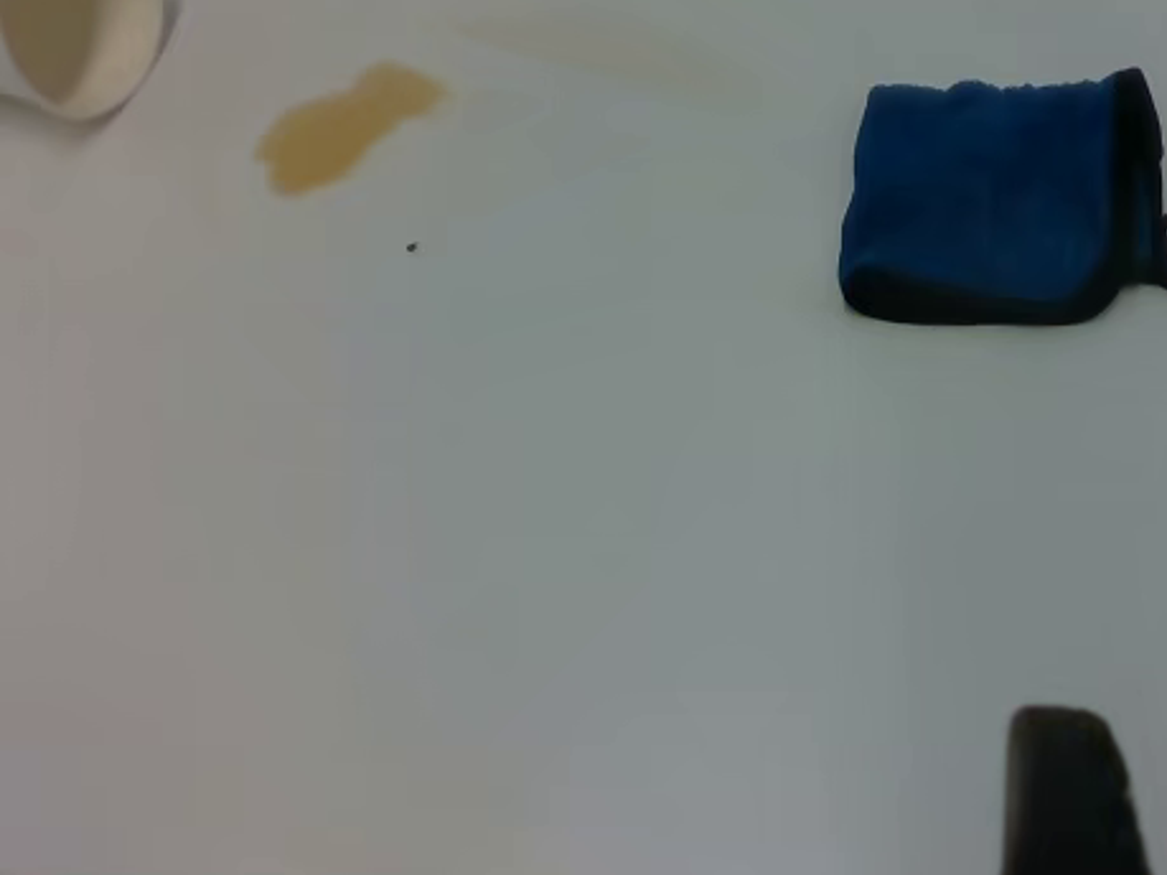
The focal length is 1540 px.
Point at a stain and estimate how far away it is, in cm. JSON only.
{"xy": [319, 138], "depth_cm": 62.7}
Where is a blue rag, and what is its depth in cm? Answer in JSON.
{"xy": [1008, 207], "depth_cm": 58.3}
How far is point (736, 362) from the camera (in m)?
0.56
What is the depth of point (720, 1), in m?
0.66
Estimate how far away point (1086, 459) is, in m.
0.54
